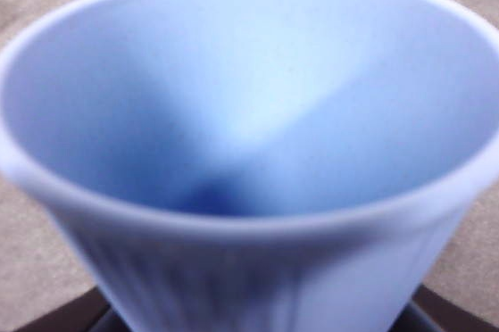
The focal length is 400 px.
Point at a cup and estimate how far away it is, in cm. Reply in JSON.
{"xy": [258, 149], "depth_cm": 11.7}
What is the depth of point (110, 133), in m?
0.091
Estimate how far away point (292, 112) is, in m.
0.110
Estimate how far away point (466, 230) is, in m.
0.170
